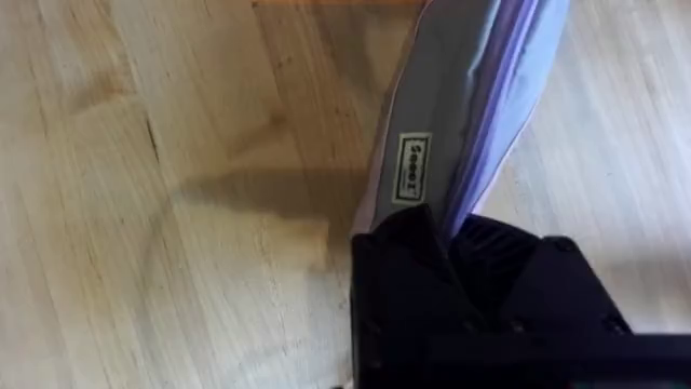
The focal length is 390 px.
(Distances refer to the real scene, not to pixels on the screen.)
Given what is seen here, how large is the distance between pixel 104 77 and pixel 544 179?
0.311 m

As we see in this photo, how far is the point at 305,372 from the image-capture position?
0.865 ft

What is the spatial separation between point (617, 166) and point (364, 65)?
0.191 metres

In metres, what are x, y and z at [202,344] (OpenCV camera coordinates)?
(-0.093, 0.097, 0.263)

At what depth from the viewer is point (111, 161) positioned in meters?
0.266

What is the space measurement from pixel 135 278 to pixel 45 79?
14.8 centimetres

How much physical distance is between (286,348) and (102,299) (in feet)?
0.417

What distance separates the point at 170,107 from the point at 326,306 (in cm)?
17.2

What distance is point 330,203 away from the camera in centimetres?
26.9

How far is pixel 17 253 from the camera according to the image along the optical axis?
262 millimetres

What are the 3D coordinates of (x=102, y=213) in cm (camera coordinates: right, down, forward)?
(-16.2, 1.0, 26.4)

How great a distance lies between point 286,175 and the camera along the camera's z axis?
26.9 centimetres

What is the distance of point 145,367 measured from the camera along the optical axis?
261 millimetres

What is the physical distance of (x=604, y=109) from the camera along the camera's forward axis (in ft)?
0.910

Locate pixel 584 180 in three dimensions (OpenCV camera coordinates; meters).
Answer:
(0.169, -0.012, 0.275)

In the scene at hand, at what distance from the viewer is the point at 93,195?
26.5cm

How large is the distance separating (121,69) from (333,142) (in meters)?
0.153

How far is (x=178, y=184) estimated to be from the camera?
26.6 cm
